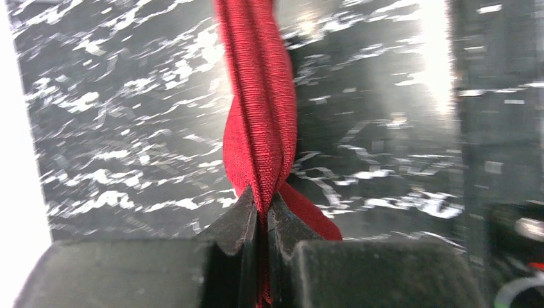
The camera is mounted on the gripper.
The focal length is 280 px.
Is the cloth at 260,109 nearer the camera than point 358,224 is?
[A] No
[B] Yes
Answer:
[B]
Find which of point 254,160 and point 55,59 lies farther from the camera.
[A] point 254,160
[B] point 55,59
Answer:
[B]
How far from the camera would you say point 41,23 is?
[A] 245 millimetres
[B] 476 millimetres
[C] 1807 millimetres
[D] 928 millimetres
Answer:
[B]
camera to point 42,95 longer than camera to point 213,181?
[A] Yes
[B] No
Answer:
[A]
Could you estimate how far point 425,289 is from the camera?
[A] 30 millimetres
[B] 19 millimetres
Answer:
[A]
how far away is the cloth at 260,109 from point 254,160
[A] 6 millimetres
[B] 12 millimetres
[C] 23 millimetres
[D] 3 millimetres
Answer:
[C]
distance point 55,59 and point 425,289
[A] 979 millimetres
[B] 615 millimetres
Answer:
[B]
